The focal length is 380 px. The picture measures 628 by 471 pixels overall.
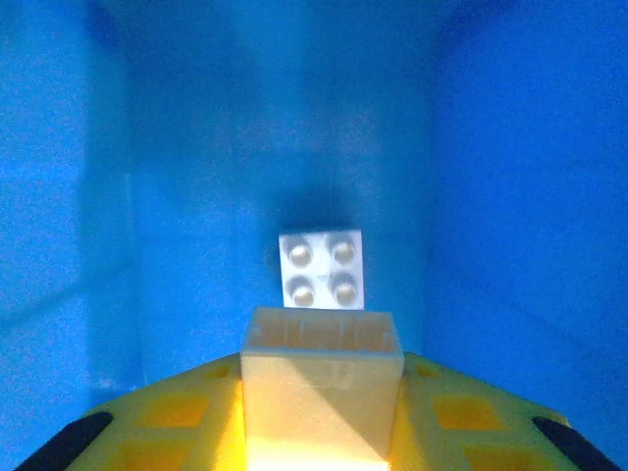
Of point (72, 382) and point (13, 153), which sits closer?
point (13, 153)

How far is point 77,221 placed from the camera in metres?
0.12

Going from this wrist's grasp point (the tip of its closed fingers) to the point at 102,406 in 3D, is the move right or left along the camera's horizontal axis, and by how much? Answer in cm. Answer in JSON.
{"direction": "left", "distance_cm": 3.8}

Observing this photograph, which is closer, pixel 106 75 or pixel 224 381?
pixel 224 381

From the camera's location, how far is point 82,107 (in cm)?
12.1

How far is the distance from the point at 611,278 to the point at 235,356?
7.8 cm

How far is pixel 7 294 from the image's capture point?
93 mm

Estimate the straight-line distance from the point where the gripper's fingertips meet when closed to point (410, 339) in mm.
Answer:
90

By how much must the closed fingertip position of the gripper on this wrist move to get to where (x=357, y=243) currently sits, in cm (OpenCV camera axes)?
(1.5, -3.1, 5.1)

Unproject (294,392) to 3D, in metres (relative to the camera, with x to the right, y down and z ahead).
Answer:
(-0.004, 0.032, 0.079)

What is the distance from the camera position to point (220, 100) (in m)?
0.15

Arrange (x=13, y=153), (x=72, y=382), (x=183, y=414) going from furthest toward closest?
(x=72, y=382)
(x=13, y=153)
(x=183, y=414)

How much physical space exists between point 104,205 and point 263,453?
3.98 inches

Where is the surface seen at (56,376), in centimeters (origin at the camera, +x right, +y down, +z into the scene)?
(-7.6, 4.1, 11.1)

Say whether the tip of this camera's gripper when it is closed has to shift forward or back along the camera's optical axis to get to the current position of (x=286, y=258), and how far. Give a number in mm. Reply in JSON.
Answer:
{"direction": "forward", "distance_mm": 51}

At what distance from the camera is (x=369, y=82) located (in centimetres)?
15.4

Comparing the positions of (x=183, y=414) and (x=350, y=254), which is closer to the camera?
(x=183, y=414)

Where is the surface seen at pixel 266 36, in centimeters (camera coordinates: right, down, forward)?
(-1.9, -7.8, 15.0)

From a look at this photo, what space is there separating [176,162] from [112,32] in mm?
50

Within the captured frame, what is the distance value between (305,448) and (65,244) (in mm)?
91

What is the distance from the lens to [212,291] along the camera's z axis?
0.16m

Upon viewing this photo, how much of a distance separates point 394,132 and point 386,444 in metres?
0.12

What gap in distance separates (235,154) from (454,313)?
0.11 m

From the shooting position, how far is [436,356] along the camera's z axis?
15.8 cm

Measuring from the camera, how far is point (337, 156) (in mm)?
158

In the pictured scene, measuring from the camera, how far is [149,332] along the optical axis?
6.51 inches

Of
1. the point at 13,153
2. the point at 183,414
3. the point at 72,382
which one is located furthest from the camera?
the point at 72,382
